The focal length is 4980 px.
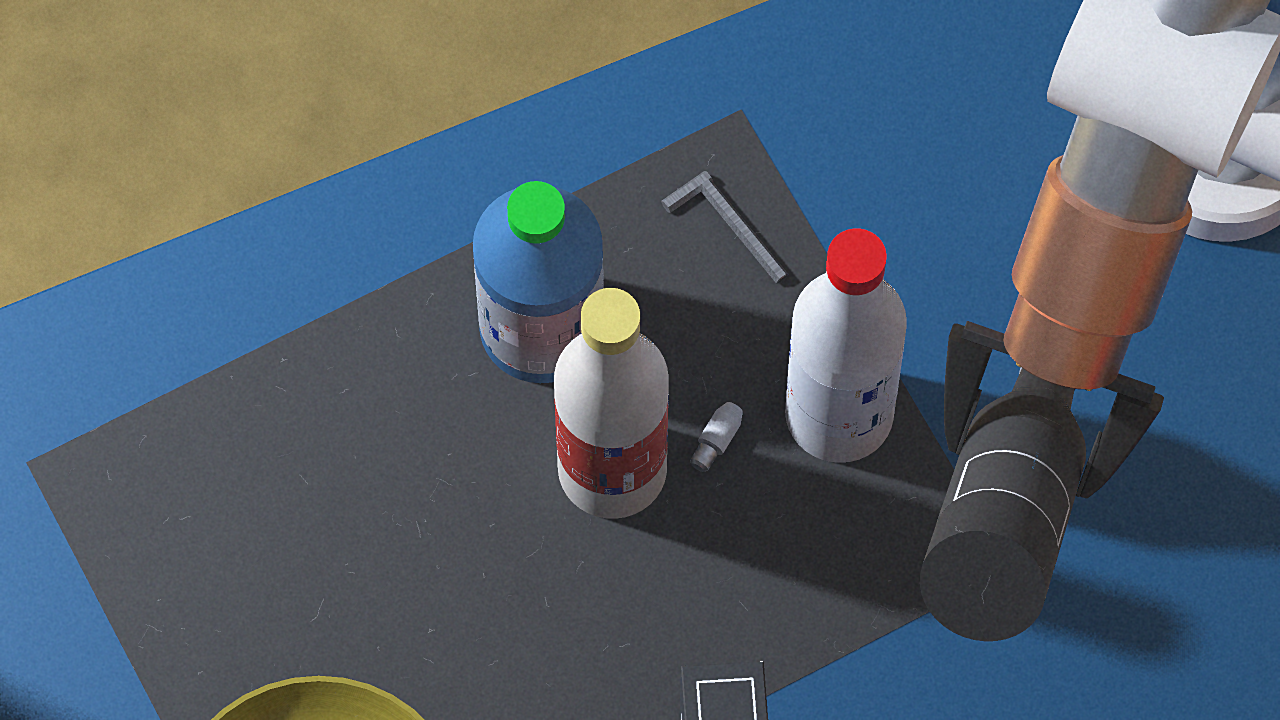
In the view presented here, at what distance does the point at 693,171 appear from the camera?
2.79 meters

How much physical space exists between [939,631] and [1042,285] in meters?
0.38

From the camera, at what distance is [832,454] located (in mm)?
2723

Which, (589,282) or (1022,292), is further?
(589,282)

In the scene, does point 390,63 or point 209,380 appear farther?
point 390,63

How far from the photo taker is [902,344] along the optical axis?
2.62m

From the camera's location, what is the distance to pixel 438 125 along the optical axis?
3.67 meters

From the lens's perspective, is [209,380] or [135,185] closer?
[209,380]

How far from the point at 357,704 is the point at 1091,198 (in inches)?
21.61

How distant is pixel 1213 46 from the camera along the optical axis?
2289 mm

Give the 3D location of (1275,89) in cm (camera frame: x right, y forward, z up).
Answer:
(33.7, 264.2, 14.3)

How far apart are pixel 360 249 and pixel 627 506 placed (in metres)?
0.22

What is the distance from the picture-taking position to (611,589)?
270.9 centimetres

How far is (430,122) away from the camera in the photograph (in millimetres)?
3671

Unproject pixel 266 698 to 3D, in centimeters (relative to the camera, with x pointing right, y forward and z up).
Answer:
(-19.9, 265.5, -18.0)

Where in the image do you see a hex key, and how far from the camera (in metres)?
(730, 218), 2.777 metres

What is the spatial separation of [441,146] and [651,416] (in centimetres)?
28.0

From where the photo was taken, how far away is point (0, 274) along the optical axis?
362.8 cm
